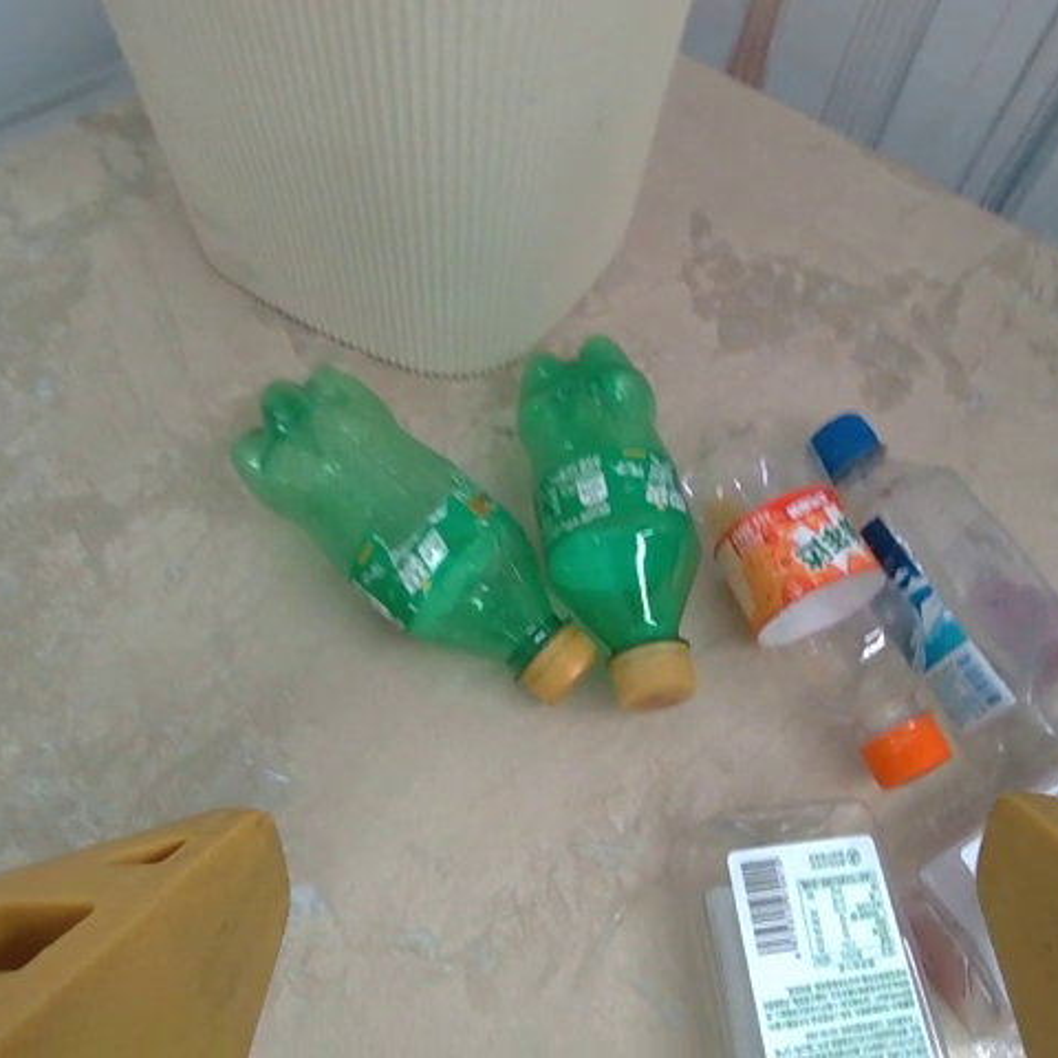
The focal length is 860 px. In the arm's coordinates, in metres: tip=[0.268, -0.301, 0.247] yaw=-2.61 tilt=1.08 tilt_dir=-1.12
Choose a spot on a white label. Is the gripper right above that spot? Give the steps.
White label: pixel (834, 979)
Going straight down, the gripper lands at: (517, 1027)
Error right in the picture ≈ 0.095 m
Error up in the picture ≈ 0.011 m
Picture right, in the arm's axes = (cos(yaw), sin(yaw)) = (cos(-2.61), sin(-2.61)) = (-0.862, -0.507)
Picture up, in the arm's axes = (-sin(yaw), cos(yaw)) = (0.507, -0.862)
Move = error right * picture right + error up * picture up = 0.095 * (-0.862, -0.507) + 0.011 * (0.507, -0.862) = (-0.076, -0.058) m
Target = tip + move = (0.268, -0.301) + (-0.076, -0.058) = (0.192, -0.359) m
Length of the move = sqrt((-0.076)^2 + (-0.058)^2) = 0.096 m
Lined up (within 0.02 m)? 0.096 >= 0.02, so no
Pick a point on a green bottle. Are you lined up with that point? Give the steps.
Green bottle: pixel (613, 519)
Going straight down, the gripper lands at: (517, 1027)
Error right in the picture ≈ 0.021 m
Error up in the picture ≈ 0.163 m
Picture right, in the arm's axes = (cos(yaw), sin(yaw)) = (cos(-2.61), sin(-2.61)) = (-0.862, -0.507)
Picture up, in the arm's axes = (-sin(yaw), cos(yaw)) = (0.507, -0.862)
Move = error right * picture right + error up * picture up = 0.021 * (-0.862, -0.507) + 0.163 * (0.507, -0.862) = (0.065, -0.151) m
Target = tip + move = (0.268, -0.301) + (0.065, -0.151) = (0.333, -0.452) m
Length of the move = sqrt(0.065^2 + (-0.151)^2) = 0.164 m
Lined up (within 0.02 m)? 0.164 >= 0.02, so no
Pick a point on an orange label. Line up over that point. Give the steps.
Orange label: pixel (794, 545)
Going straight down, the gripper lands at: (517, 1027)
Error right in the picture ≈ 0.092 m
Error up in the picture ≈ 0.159 m
Picture right, in the arm's axes = (cos(yaw), sin(yaw)) = (cos(-2.61), sin(-2.61)) = (-0.862, -0.507)
Picture up, in the arm's axes = (-sin(yaw), cos(yaw)) = (0.507, -0.862)
Move = error right * picture right + error up * picture up = 0.092 * (-0.862, -0.507) + 0.159 * (0.507, -0.862) = (0.001, -0.184) m
Target = tip + move = (0.268, -0.301) + (0.001, -0.184) = (0.269, -0.485) m
Length of the move = sqrt(0.001^2 + (-0.184)^2) = 0.184 m
Lined up before moving (within 0.02 m)? 0.184 >= 0.02, so no
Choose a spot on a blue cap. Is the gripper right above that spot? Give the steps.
Blue cap: pixel (843, 441)
Going straight down, the gripper lands at: (517, 1027)
Error right in the picture ≈ 0.128 m
Error up in the picture ≈ 0.230 m
Picture right, in the arm's axes = (cos(yaw), sin(yaw)) = (cos(-2.61), sin(-2.61)) = (-0.862, -0.507)
Picture up, in the arm's axes = (-sin(yaw), cos(yaw)) = (0.507, -0.862)
Move = error right * picture right + error up * picture up = 0.128 * (-0.862, -0.507) + 0.230 * (0.507, -0.862) = (0.006, -0.263) m
Target = tip + move = (0.268, -0.301) + (0.006, -0.263) = (0.274, -0.564) m
Length of the move = sqrt(0.006^2 + (-0.263)^2) = 0.263 m
Lined up (within 0.02 m)? 0.263 >= 0.02, so no
